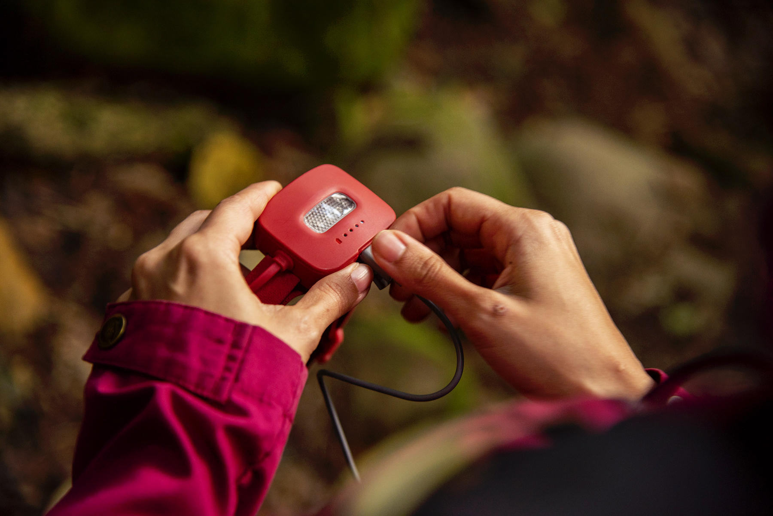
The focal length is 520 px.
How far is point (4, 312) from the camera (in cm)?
40.8
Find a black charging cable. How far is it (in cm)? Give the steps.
Position in the image: (390, 390)
Endpoints: (334, 425), (459, 339)
Size in pixels = √((459 − 334)² + (425 − 339)²) = 152 px
True size ≈ 8.4 cm
Depth = focal length × true size ÷ size in pixels = 520 × 8.4 ÷ 152 = 28.7 cm
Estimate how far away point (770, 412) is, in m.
0.159
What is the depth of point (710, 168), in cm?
91.5
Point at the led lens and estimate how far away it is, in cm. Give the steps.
Position in the image: (328, 212)
Endpoints: (307, 225), (350, 199)
Size in pixels = √((350 − 307)² + (225 − 199)²) = 50 px
True size ≈ 2.9 cm
Depth = focal length × true size ÷ size in pixels = 520 × 2.9 ÷ 50 = 30.2 cm
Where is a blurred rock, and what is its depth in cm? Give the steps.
Position in the image: (639, 228)
Endpoints: (546, 121), (722, 330)
Size in pixels = √((722 − 546)² + (330 − 121)²) = 273 px
True size ≈ 36.5 cm
Depth = focal length × true size ÷ size in pixels = 520 × 36.5 ÷ 273 = 69.5 cm
